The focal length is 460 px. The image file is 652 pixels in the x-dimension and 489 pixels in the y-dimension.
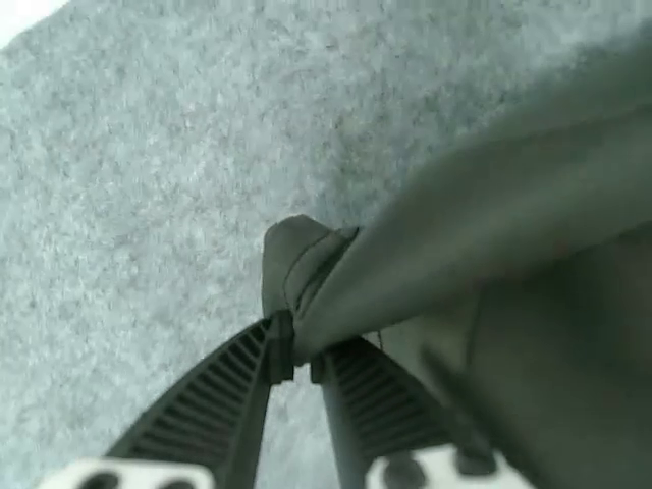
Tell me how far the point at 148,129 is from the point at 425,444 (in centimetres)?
19.5

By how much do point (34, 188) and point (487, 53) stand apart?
22.8 cm

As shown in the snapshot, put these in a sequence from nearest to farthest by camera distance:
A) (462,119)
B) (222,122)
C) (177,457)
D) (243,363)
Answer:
(177,457) → (243,363) → (462,119) → (222,122)

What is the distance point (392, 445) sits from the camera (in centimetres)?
8.4

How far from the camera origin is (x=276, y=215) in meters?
0.203

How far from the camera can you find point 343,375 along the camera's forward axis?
106mm

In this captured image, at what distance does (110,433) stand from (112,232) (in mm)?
99

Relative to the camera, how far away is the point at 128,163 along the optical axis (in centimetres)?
22.4

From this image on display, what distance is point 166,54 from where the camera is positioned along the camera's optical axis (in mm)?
219

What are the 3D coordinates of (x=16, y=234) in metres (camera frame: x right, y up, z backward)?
(-0.163, 0.006, -0.244)

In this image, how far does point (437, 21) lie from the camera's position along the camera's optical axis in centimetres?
18.5

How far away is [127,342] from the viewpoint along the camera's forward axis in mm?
223

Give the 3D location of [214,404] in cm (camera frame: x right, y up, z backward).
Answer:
(-2.2, -3.2, -9.4)

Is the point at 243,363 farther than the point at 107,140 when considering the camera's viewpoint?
No

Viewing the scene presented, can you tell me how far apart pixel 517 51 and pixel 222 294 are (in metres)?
0.158

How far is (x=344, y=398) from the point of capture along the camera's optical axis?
0.099 meters

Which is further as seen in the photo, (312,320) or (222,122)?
(222,122)
